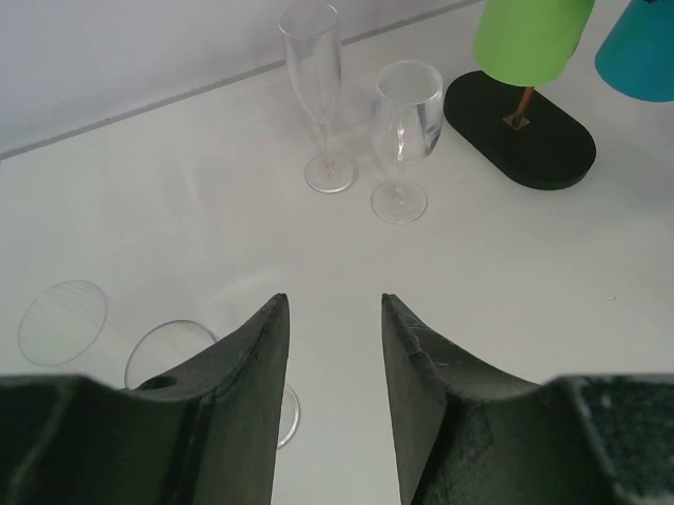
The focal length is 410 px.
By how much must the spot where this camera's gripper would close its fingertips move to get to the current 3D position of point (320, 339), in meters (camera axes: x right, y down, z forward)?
(-0.019, 0.073, 0.288)

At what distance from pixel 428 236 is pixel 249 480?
1.395 ft

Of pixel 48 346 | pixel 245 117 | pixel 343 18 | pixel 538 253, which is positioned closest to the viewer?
pixel 48 346

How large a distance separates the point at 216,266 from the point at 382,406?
250 mm

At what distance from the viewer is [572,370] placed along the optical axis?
0.400 meters

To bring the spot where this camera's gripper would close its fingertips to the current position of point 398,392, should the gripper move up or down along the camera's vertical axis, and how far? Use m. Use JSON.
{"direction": "down", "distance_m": 0.018}

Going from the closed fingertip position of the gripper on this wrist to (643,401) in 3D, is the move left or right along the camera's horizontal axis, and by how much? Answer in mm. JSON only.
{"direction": "right", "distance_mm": 27}

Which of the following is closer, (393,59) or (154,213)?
(154,213)

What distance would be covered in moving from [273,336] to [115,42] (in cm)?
62.9

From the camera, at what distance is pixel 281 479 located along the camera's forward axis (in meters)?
0.378

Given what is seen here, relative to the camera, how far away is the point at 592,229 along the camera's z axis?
1.541 ft

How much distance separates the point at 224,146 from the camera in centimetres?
58.4

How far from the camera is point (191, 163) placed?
0.574 m

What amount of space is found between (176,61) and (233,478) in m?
0.682

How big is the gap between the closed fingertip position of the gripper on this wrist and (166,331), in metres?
0.132

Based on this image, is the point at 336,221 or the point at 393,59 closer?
the point at 336,221

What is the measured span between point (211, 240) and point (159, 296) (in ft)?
0.293

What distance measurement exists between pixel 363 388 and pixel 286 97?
1.447 feet

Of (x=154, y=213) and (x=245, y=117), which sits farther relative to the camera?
(x=245, y=117)

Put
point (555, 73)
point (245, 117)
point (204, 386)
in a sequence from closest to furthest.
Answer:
point (204, 386) → point (555, 73) → point (245, 117)

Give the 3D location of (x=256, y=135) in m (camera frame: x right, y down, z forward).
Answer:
(-0.121, -0.170, 0.589)

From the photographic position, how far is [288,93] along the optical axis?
2.054ft

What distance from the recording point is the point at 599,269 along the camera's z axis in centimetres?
44.6

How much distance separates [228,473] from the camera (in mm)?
69

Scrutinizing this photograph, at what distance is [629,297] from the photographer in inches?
16.87

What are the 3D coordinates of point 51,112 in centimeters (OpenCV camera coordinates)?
(-43.6, -21.3, 61.2)

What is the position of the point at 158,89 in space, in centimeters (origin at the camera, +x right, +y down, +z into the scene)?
(-28.9, -26.0, 64.6)
